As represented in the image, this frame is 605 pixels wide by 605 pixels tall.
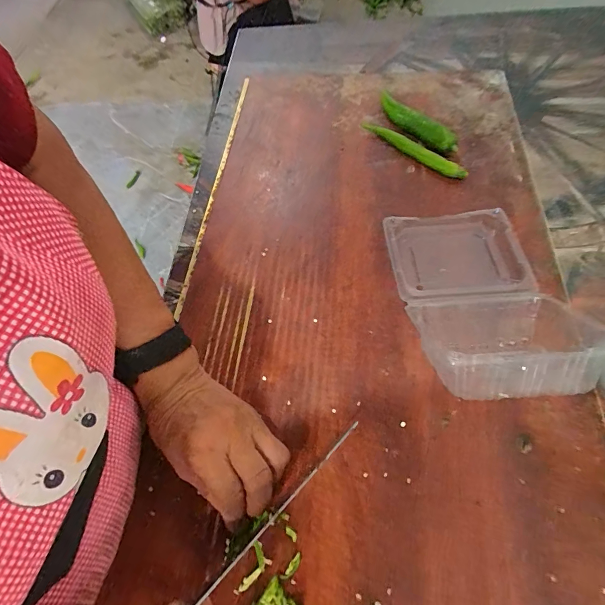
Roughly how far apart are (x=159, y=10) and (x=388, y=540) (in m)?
2.67

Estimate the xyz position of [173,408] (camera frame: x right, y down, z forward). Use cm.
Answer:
(-9.8, 8.1, 27.2)

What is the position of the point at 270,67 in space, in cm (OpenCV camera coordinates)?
(-5.5, -39.9, 60.7)

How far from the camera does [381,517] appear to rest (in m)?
0.28

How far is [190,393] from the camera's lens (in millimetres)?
288

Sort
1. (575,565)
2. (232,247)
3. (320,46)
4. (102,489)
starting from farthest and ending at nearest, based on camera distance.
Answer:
(320,46) → (232,247) → (575,565) → (102,489)

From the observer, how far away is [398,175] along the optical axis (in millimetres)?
475

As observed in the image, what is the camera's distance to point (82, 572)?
218 millimetres

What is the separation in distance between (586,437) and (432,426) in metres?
0.12

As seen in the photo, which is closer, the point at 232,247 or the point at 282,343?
the point at 282,343

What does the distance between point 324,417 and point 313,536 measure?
0.294 ft

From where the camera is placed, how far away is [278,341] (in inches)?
14.18

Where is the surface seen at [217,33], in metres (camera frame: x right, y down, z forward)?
(-0.339, -1.069, 1.421)

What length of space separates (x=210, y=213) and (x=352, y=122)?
9.84 inches

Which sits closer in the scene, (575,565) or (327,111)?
(575,565)

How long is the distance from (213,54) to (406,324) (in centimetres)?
164.1

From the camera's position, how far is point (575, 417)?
304mm

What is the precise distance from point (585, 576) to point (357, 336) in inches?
9.46

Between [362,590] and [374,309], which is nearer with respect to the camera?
[362,590]

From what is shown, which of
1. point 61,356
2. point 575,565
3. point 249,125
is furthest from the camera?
point 249,125

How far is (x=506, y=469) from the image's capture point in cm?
29.1

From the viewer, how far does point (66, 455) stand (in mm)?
175

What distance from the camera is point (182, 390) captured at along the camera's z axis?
28.7cm
